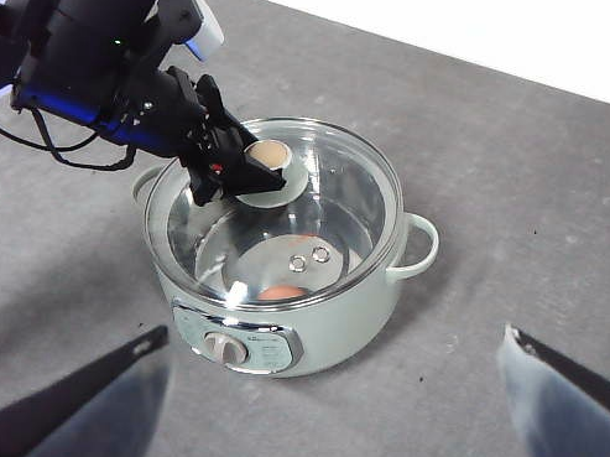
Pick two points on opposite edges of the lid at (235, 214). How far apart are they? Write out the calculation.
Real size ≈ 23.8 cm
Opposite edges: (146, 214), (400, 214)
Apparent size = 400 - 146 = 254 px
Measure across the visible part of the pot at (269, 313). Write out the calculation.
Real size ≈ 23.2 cm
Opposite edges: (170, 302), (399, 189)
Apparent size = √((399 - 170)² + (302 - 189)²) = 255 px
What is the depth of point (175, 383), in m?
0.55
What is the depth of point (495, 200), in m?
0.70
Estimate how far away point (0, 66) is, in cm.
35.8
